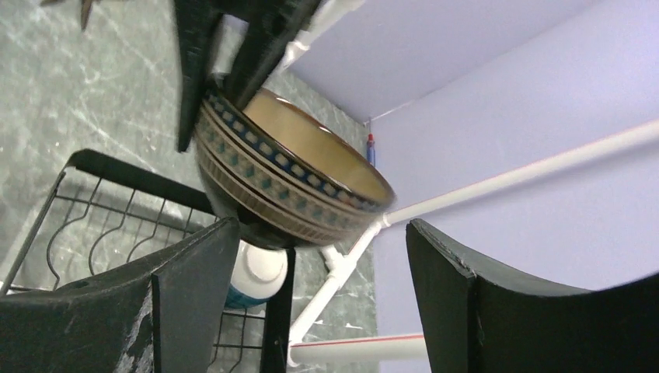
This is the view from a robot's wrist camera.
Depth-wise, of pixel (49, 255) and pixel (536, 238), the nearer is pixel (49, 255).
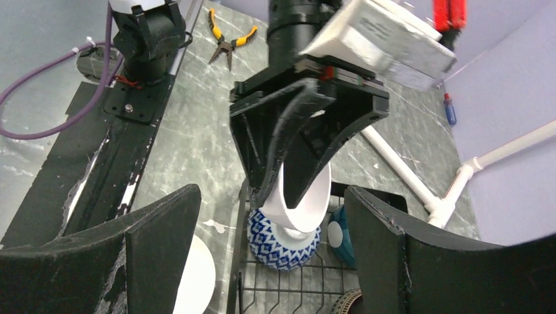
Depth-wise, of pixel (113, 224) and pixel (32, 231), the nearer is pixel (113, 224).
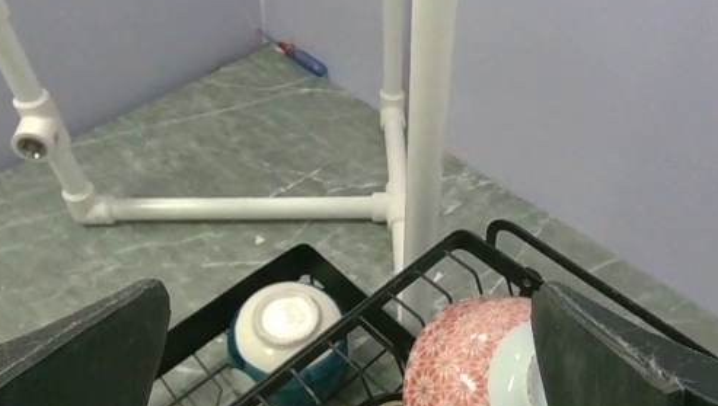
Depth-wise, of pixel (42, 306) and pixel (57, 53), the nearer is pixel (42, 306).
